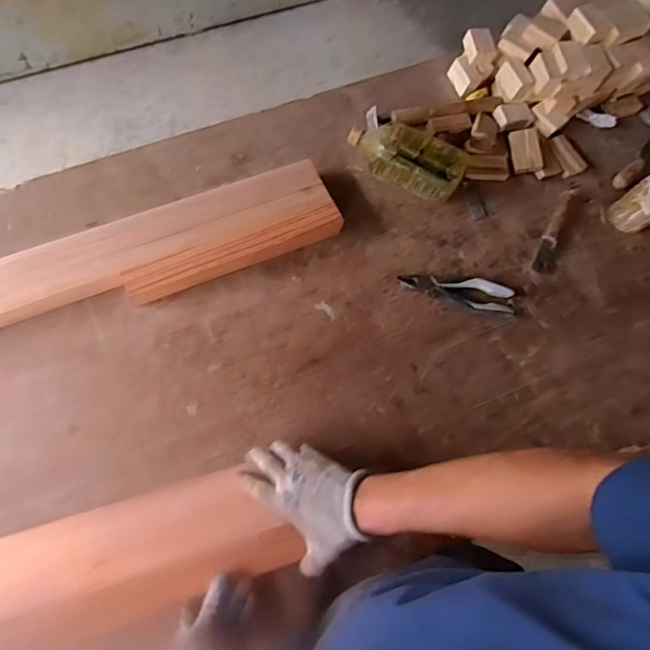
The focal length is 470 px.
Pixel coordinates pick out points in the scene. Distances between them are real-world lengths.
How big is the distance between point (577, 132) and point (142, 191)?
0.866 m

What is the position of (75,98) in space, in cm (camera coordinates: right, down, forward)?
(-96.9, -87.5, 167.5)

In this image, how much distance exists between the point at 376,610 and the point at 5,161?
184.1 cm

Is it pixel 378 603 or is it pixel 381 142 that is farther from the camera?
pixel 381 142

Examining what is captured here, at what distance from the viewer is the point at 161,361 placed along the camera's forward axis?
0.699 m

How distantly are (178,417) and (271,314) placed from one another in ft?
0.733

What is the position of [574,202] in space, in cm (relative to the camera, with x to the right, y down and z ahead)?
(45.7, -22.9, 96.5)

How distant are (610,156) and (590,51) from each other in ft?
0.649

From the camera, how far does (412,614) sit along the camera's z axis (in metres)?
0.312

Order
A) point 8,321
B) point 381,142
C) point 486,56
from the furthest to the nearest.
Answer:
point 486,56, point 381,142, point 8,321

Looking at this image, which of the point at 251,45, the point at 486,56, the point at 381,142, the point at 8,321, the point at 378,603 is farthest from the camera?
the point at 251,45

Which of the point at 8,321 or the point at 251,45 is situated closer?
the point at 8,321

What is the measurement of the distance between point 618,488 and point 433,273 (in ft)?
1.737

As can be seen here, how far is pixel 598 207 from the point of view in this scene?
0.957 m

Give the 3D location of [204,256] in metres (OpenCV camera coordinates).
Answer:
(-0.197, -0.109, 0.721)

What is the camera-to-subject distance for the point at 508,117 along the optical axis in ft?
3.338

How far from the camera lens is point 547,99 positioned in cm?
97.2

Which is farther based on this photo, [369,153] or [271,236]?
[369,153]

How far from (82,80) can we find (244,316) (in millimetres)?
1564

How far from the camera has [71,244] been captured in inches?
26.60

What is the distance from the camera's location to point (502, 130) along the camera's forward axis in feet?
3.239

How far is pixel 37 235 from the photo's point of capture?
28.09 inches

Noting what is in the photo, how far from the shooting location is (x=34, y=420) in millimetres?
634
